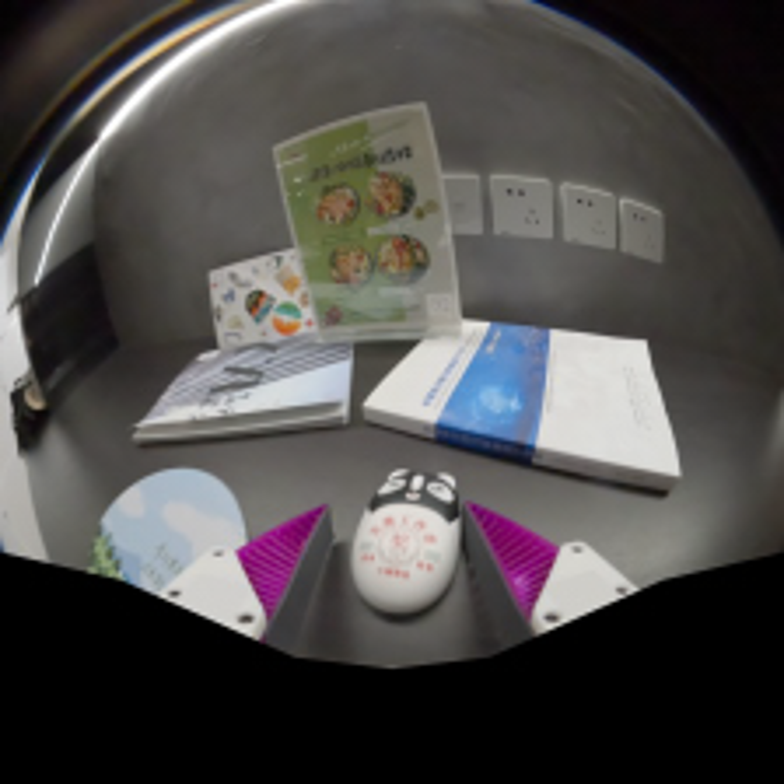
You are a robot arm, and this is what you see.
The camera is 7.4in above the work surface.
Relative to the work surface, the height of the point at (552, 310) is 1.5in.
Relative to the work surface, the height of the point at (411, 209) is 7.4in.
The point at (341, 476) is 0.0in above the work surface.
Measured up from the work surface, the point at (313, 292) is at 3.6in.
